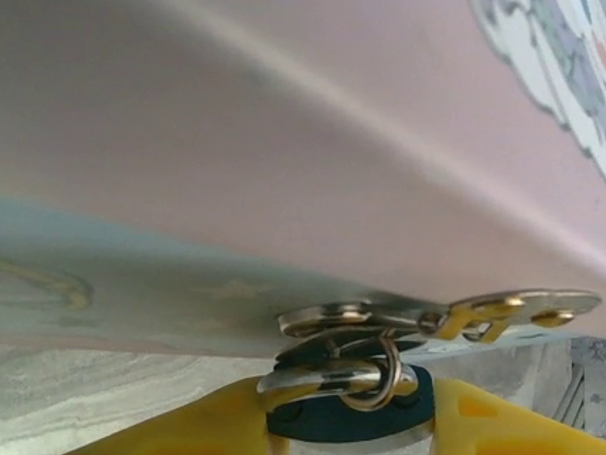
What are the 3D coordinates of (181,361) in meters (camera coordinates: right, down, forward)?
(-0.032, 0.036, 0.154)

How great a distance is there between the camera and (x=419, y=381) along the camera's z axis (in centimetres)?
8.6

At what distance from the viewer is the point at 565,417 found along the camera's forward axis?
0.556 m

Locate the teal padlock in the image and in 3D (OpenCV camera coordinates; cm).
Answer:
[352, 420], at (0.7, 2.8, 8.4)

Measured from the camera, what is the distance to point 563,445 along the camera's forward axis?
6.8 cm

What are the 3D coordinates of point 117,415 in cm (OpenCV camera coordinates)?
(-4.4, 4.5, 13.9)

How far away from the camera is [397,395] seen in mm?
84

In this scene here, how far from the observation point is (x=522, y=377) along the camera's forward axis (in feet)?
1.390

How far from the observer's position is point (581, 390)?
0.625 meters

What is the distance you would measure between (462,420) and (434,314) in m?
0.017

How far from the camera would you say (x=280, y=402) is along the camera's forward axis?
0.081 m

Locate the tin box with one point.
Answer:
(310, 73)

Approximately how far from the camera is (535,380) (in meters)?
0.457

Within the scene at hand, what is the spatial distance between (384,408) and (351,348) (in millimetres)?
11

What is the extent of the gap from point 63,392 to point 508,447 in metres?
0.097

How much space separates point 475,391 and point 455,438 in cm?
1.5
